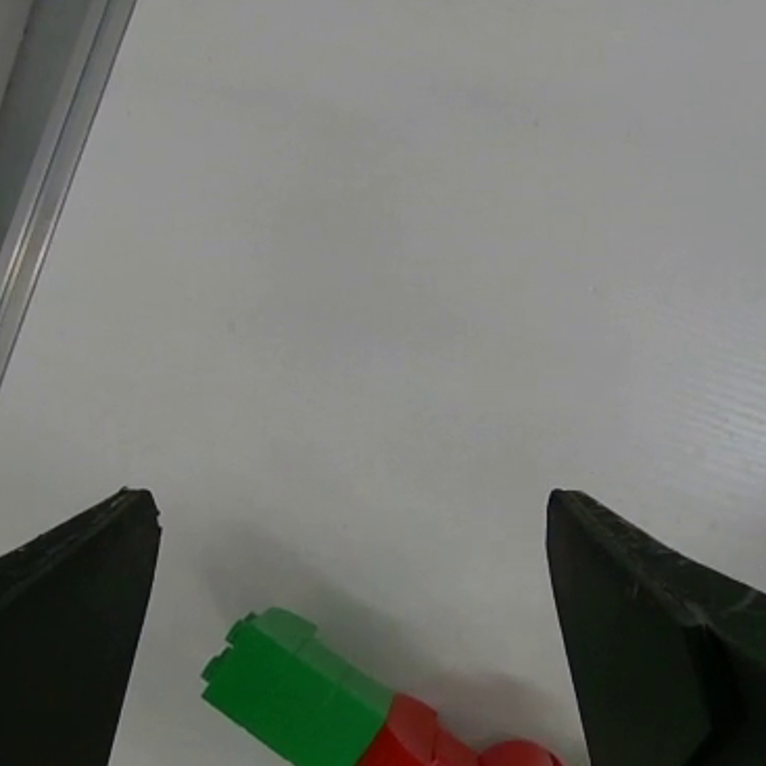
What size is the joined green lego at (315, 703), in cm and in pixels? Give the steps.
Real size ≈ 6.1 cm
Opposite edges: (228, 639), (369, 743)
Size in pixels = √((369 − 228)² + (743 − 639)²) = 175 px
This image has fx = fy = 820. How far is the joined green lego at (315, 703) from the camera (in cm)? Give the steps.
Depth = focal length × real size ÷ size in pixels = 820 × 6.1 ÷ 175 = 28.6 cm
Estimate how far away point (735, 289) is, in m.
0.316
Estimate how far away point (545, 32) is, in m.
0.346
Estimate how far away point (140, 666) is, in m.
0.347
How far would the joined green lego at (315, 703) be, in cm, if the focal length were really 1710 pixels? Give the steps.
Depth = focal length × real size ÷ size in pixels = 1710 × 6.1 ÷ 175 = 59.6 cm
